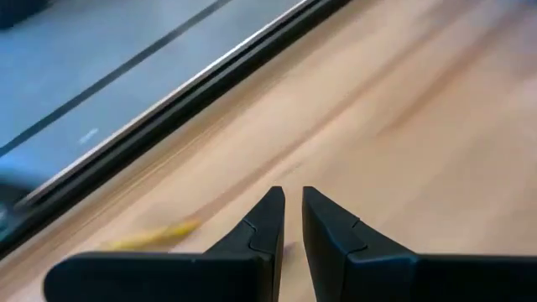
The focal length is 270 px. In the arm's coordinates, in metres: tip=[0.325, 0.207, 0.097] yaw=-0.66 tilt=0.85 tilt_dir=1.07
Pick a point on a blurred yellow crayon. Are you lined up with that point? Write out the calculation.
Blurred yellow crayon: at (155, 237)
Spot straight below the gripper: (309, 245)
Offset right in the picture ≈ -0.126 m
Offset up in the picture ≈ 0.009 m
Picture right, in the arm's axes = (cos(yaw), sin(yaw)) = (cos(-0.66), sin(-0.66)) = (0.790, -0.613)
Picture up, in the arm's axes = (-sin(yaw), cos(yaw)) = (0.613, 0.790)
Move = offset right × picture right + offset up × picture up = -0.126 × (0.790, -0.613) + 0.009 × (0.613, 0.790) = (-0.094, 0.084) m
Goal = tip + move = (0.325, 0.207) + (-0.094, 0.084) = (0.231, 0.291) m
Length of the move = √((-0.094)² + 0.084²) = 0.126 m
Lined up (within 0.02 m)? 0.126 ≥ 0.02, so no
